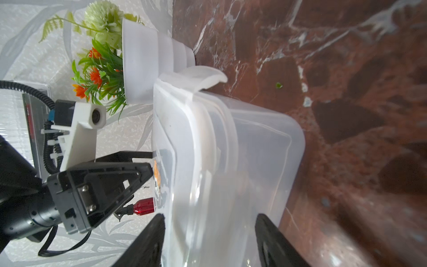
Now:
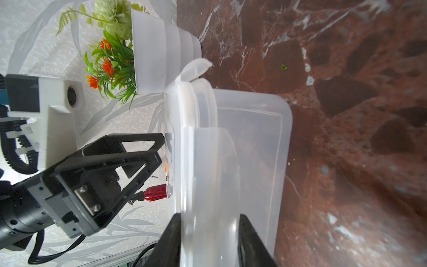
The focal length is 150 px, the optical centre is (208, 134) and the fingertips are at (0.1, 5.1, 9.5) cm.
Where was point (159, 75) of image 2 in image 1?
[150, 86]
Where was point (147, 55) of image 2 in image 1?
[137, 66]
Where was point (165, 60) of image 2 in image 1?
[157, 72]
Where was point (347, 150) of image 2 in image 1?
[351, 183]
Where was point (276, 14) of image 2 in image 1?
[270, 30]
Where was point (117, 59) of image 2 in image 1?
[105, 68]
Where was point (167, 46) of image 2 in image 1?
[159, 57]
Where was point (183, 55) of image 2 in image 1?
[176, 67]
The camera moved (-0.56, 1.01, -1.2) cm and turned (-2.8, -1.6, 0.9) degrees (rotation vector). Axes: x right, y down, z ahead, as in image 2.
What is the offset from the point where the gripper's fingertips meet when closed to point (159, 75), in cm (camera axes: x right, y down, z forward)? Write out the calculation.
In image 1: (150, 86)
Lens distortion: small
Corrected for the turn = (150, 86) rotated by (2.8, 1.6, -0.9) degrees = (153, 79)
Parallax in x = 153 - 159 = -6 px, too small to triangulate
Estimated depth ~ 25.3 cm
Right of the camera ~ -8.2 cm
Down from the camera ~ -9.3 cm
Offset = (right, down, depth) - fingertips = (-8.2, -9.3, 25.3) - (0.1, 5.1, 9.5) = (-8.3, -14.4, 15.8) cm
Between the fingers? no
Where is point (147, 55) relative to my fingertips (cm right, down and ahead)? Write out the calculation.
In image 1: (137, 66)
Lens distortion: small
Corrected for the turn = (137, 66) rotated by (2.8, 1.6, -0.9) degrees = (139, 59)
Parallax in x = 139 - 147 = -8 px, too small to triangulate
Estimated depth ~ 23.0 cm
Right of the camera ~ -9.4 cm
Down from the camera ~ -11.3 cm
Offset = (right, down, depth) - fingertips = (-9.4, -11.3, 23.0) - (0.1, 5.1, 9.5) = (-9.5, -16.4, 13.5) cm
Between the fingers? no
